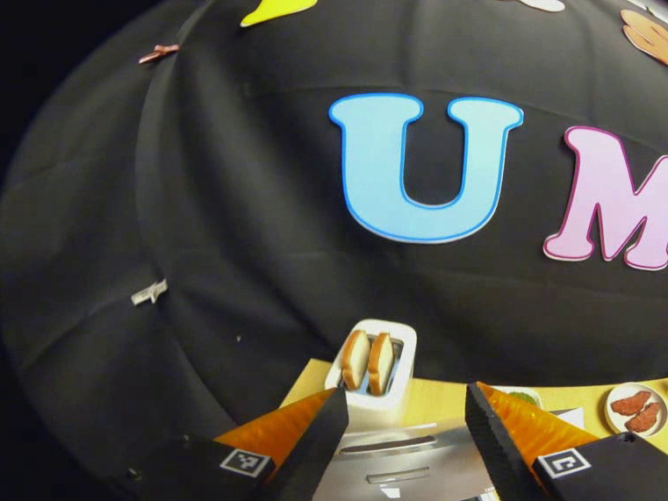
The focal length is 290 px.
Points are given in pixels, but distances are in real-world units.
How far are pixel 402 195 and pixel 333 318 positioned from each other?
1.086 feet

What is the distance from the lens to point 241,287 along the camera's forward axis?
2.108ft

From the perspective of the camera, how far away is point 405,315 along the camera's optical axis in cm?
54.9

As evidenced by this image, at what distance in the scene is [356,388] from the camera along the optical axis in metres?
0.384

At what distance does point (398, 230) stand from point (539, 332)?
1.311 feet

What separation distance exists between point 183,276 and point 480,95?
76.7 centimetres

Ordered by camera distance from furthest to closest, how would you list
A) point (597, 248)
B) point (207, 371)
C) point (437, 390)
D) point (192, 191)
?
point (207, 371) > point (192, 191) > point (437, 390) > point (597, 248)

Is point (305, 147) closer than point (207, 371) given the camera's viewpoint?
Yes

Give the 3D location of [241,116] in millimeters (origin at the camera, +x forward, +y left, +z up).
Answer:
(509, 212, 317)

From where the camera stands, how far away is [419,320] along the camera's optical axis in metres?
0.542

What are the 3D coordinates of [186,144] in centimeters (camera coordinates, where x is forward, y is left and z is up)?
(54.7, 36.0, 27.9)

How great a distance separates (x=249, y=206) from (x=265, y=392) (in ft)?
2.018

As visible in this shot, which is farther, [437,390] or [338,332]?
[338,332]

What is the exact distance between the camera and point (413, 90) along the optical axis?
40.4cm

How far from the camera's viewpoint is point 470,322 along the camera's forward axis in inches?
19.89

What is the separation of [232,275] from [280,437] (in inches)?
23.05

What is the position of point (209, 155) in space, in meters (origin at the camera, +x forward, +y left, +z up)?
(0.545, 0.286, 0.235)

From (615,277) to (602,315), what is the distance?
108 millimetres

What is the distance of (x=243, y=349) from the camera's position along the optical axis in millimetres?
706

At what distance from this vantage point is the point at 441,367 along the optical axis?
21.81 inches

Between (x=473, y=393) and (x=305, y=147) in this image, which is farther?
(x=305, y=147)

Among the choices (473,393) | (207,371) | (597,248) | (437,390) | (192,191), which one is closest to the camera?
(473,393)

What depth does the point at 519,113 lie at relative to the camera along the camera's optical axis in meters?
0.347
